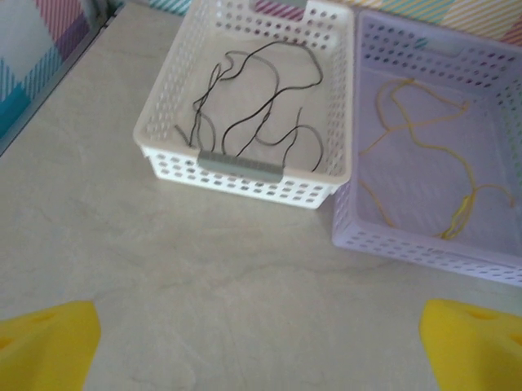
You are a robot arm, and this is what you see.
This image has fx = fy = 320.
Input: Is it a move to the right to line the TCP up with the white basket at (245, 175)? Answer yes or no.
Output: No.
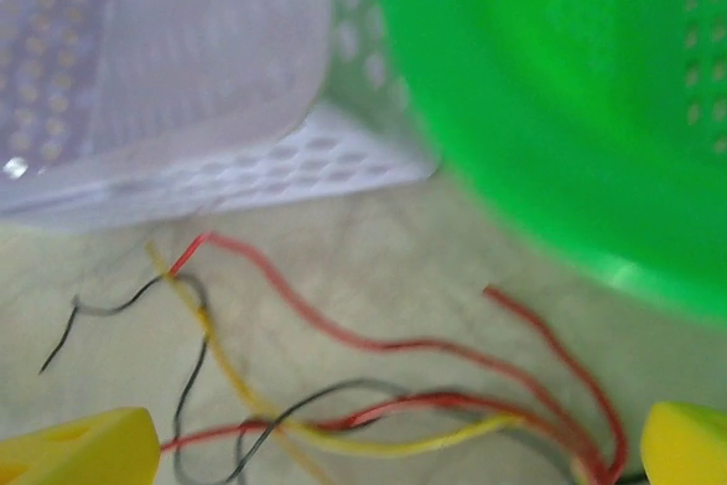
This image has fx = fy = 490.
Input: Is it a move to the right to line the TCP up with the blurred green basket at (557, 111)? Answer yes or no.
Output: Yes.
